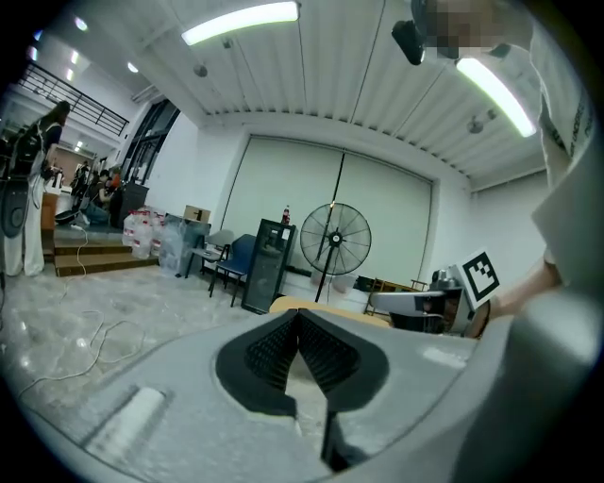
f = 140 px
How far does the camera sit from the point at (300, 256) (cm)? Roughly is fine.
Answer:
222
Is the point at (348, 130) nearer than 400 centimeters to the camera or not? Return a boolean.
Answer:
true
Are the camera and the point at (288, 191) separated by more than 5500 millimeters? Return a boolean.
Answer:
false
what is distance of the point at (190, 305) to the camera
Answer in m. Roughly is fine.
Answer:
1.18
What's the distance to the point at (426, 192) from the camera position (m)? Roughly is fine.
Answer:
2.02
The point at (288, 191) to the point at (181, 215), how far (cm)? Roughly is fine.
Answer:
199
